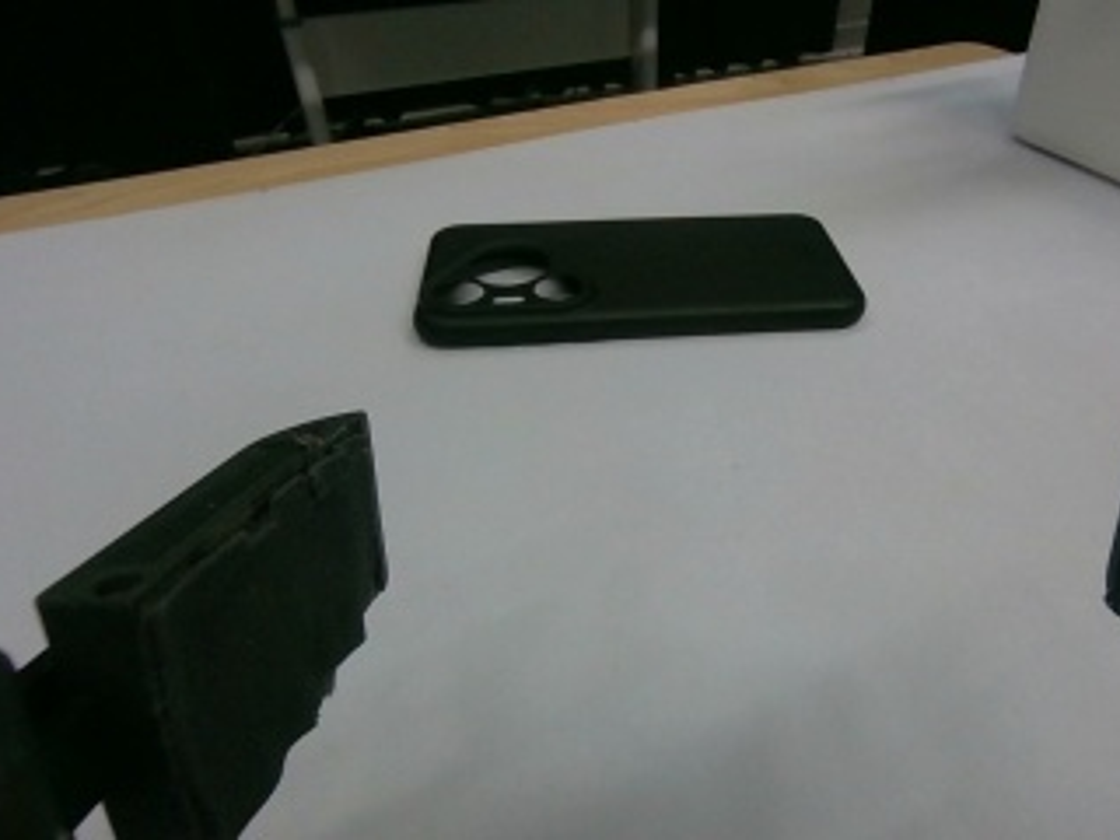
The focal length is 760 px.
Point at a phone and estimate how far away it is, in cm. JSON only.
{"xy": [635, 274], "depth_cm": 28.9}
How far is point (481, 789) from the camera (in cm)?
15.4
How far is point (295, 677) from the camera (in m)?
0.072
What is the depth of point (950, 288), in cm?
30.9
